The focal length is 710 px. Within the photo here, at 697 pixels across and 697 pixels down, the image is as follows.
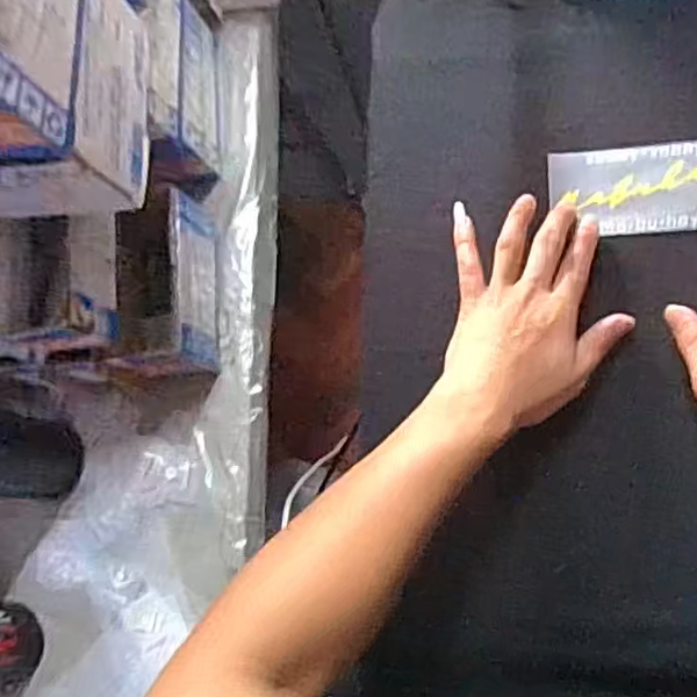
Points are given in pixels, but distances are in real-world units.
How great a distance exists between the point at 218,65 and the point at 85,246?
0.289 meters

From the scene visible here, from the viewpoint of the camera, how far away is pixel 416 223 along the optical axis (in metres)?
0.594

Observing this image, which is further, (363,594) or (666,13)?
(666,13)

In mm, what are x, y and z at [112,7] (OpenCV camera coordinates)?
(-163, -244, 620)

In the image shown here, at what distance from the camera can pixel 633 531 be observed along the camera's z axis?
46.3 centimetres

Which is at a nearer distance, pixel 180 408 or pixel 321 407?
pixel 180 408

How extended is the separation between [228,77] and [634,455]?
1.996 feet

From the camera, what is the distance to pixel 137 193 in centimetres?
62.5

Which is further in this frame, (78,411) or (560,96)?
(78,411)

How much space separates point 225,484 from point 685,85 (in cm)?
54.7

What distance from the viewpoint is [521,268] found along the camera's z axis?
501mm

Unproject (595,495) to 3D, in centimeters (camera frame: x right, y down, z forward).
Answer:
(18.0, 10.7, 47.7)

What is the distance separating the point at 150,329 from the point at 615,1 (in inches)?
20.22

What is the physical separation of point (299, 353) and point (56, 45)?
1.667 ft

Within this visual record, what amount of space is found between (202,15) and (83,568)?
1.891ft

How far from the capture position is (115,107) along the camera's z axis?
1.994 feet

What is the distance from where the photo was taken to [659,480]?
1.527 feet

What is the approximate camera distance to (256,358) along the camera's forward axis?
76.7 cm

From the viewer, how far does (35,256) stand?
715mm

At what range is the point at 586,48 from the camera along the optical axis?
0.585m

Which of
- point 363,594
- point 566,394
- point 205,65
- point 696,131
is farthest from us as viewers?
point 205,65

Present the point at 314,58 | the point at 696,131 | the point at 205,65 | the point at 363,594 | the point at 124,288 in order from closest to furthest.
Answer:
the point at 363,594 < the point at 696,131 < the point at 124,288 < the point at 205,65 < the point at 314,58

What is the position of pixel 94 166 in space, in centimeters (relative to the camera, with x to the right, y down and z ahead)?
(-17.0, -12.1, 57.7)
